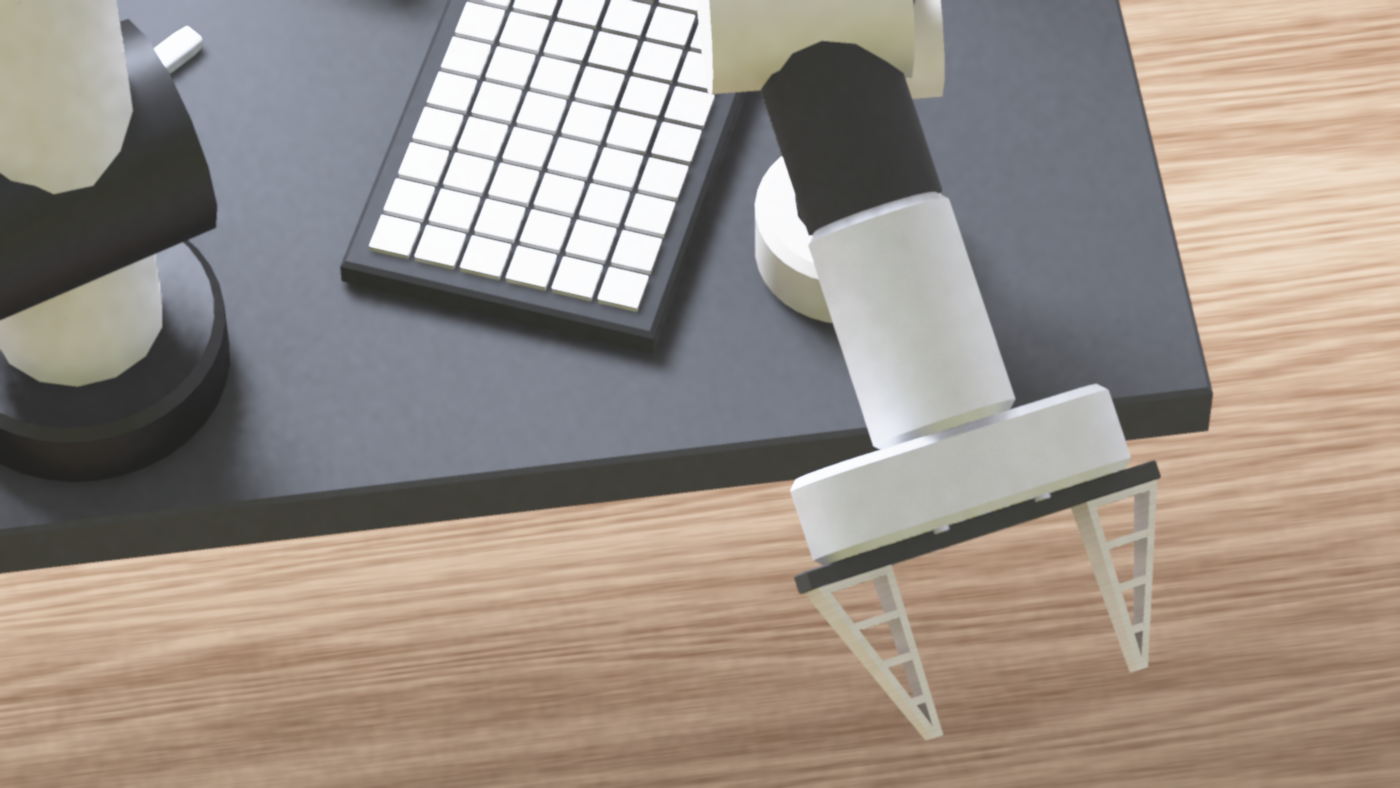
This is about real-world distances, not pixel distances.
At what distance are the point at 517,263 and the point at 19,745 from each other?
82.6cm

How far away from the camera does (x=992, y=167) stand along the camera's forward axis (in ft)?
7.206

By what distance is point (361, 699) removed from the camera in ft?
9.512

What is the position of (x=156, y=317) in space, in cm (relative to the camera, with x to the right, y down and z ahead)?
(-21.1, -3.0, 209.8)

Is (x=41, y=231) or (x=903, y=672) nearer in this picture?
(x=41, y=231)

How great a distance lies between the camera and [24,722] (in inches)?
113.84

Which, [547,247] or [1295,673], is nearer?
[547,247]

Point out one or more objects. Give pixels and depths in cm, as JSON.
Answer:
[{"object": "plug", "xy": [179, 48], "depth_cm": 222.4}]

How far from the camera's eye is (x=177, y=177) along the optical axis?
6.595 feet

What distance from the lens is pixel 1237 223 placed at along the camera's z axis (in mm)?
3082

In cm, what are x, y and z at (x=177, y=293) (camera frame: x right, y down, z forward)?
(-20.5, -3.9, 211.8)

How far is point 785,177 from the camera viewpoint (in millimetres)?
2150

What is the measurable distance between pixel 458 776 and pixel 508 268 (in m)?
0.766

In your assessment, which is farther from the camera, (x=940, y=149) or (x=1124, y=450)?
(x=940, y=149)

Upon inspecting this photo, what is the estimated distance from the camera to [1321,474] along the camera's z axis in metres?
2.982

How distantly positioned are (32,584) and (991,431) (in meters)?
1.400

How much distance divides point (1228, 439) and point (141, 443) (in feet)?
3.397

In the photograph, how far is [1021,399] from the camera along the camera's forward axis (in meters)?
2.130
